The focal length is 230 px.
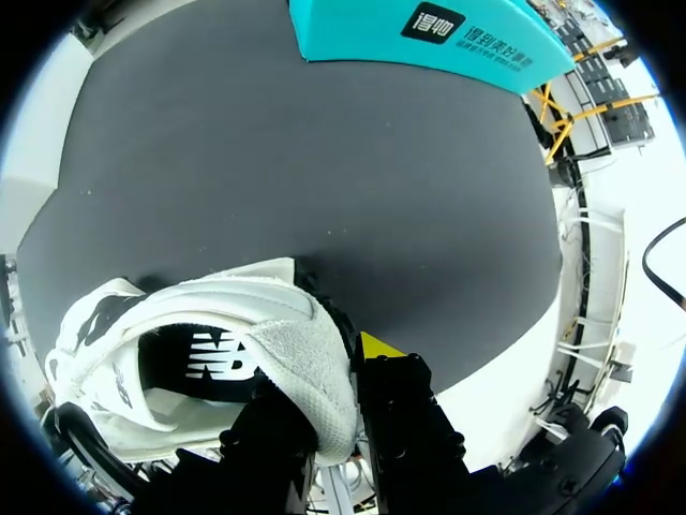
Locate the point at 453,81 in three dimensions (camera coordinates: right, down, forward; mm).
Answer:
(150, -233, 216)

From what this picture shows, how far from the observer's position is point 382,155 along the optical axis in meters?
0.20

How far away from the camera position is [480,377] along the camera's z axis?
0.26 meters

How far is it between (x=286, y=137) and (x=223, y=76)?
0.12 metres

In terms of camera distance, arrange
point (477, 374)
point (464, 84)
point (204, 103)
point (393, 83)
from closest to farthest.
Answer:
1. point (204, 103)
2. point (393, 83)
3. point (464, 84)
4. point (477, 374)

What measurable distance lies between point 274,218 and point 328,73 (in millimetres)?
165

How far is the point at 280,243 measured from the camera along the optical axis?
7.23 inches

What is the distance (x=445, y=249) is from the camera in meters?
0.21

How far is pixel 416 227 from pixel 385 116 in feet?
0.39

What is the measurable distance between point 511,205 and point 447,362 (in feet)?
0.71

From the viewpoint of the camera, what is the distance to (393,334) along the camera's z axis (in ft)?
0.68

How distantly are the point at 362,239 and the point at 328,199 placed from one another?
0.05m

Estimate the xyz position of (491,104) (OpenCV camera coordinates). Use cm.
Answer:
(22.1, -22.0, 23.1)

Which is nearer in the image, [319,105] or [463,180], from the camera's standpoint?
[319,105]

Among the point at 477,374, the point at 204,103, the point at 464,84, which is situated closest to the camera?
the point at 204,103

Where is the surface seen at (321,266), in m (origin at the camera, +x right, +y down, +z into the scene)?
(-0.019, 0.012, 0.191)

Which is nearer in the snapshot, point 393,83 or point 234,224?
point 234,224

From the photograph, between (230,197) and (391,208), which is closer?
(230,197)

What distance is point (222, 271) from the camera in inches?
6.84

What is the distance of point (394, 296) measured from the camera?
20.6cm

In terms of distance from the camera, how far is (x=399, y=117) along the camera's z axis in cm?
20.1

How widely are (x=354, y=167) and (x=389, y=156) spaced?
0.04 metres

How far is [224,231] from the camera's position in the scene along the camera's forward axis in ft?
0.57
